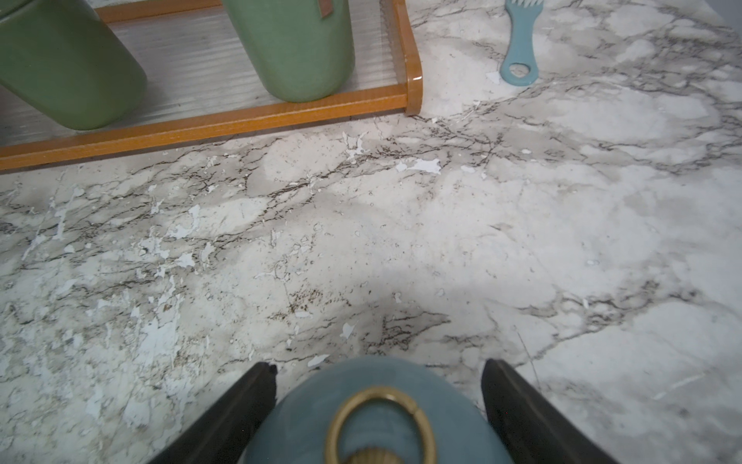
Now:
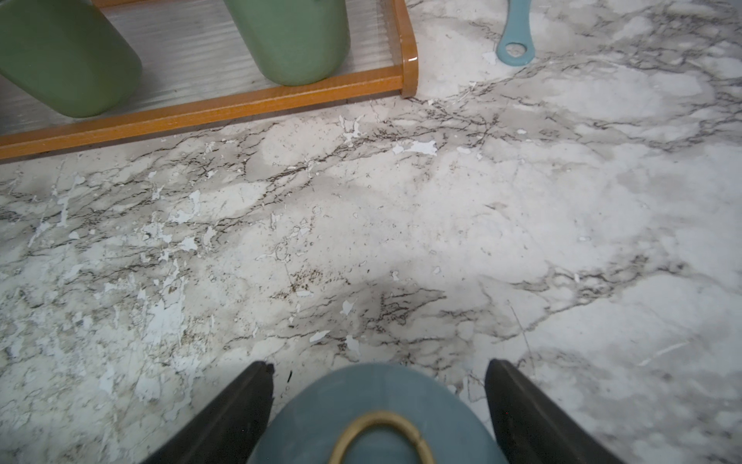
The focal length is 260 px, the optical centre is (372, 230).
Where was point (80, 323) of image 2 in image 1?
[70, 341]
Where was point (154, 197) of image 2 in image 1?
[153, 211]
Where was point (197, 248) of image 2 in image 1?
[195, 265]
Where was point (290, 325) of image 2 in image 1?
[288, 348]
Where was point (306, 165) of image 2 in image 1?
[308, 181]
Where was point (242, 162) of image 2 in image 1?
[244, 177]
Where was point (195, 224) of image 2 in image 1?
[194, 239]
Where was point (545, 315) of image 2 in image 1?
[553, 343]
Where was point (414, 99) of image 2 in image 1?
[418, 117]
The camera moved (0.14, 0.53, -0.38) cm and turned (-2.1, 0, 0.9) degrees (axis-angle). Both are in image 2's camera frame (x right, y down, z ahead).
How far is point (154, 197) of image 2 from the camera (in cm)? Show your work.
Same point in image 1: (153, 211)
Lens distortion: small
With the camera's turn undone = (153, 211) rotated by (2.1, 0, -0.9) degrees = (152, 205)
Disparity in y = 205 - 197 = 8 px, too small to triangulate
Estimated depth ≈ 19.6 cm
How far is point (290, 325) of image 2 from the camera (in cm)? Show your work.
Same point in image 1: (288, 348)
Lens distortion: small, but non-square pixels can throw off triangulation
Estimated depth ≈ 15.6 cm
